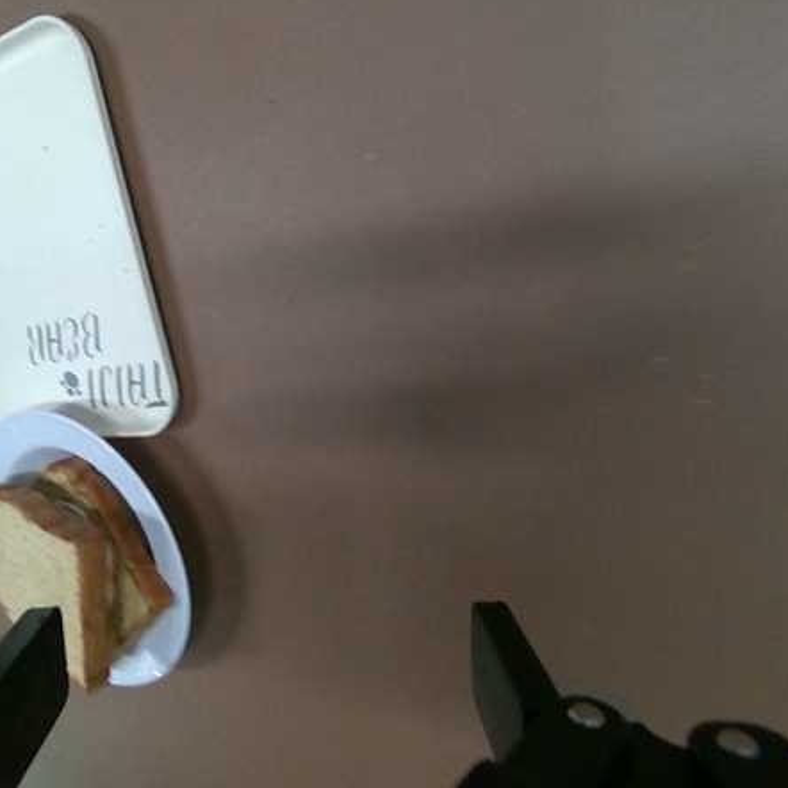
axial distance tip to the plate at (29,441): 331 millimeters
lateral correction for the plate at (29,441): left
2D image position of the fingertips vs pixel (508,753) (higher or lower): higher
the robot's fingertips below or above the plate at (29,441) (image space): below
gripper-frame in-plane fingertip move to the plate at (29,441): left by 192 millimeters / down by 35 millimeters
